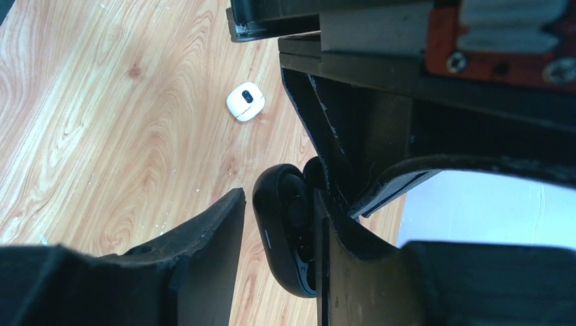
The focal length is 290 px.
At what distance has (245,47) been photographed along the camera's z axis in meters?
0.427

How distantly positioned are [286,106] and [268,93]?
3.8 centimetres

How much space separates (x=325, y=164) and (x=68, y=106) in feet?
1.005

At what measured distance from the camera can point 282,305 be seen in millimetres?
466

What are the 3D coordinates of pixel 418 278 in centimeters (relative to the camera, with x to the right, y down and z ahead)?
(1.4, 1.3, 3.1)

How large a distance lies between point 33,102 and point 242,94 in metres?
0.225

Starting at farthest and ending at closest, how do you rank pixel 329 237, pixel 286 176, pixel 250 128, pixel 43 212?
pixel 250 128
pixel 43 212
pixel 286 176
pixel 329 237

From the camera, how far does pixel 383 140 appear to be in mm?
96

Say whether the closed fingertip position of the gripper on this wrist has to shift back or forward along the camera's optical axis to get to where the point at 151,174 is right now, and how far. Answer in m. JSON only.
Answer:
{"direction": "forward", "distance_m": 0.204}

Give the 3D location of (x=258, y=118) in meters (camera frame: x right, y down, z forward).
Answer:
(-0.040, -0.064, 0.440)

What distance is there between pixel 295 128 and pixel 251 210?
0.153 metres

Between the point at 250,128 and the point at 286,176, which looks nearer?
the point at 286,176

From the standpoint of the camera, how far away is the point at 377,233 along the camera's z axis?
60.4 cm

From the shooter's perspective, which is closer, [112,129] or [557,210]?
[112,129]

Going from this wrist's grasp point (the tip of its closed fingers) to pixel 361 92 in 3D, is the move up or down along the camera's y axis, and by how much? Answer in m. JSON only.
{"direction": "up", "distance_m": 0.042}

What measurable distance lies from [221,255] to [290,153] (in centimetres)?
37.7

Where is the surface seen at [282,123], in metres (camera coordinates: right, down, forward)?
(-0.004, -0.060, 0.465)

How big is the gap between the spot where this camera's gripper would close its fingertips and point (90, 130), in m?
0.271

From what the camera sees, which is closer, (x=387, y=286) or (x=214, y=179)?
(x=387, y=286)

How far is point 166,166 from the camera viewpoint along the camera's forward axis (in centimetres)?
36.3

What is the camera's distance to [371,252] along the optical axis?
7.1 centimetres

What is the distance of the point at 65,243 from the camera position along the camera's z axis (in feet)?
0.997

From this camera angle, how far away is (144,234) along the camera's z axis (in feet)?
1.143

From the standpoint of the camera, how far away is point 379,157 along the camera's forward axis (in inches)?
3.91

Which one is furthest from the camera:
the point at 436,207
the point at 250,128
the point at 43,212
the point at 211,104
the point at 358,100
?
the point at 436,207

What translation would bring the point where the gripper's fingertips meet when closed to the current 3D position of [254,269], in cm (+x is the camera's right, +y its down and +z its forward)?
(-4.0, 14.3, 28.6)

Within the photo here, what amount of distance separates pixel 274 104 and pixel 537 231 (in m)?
0.471
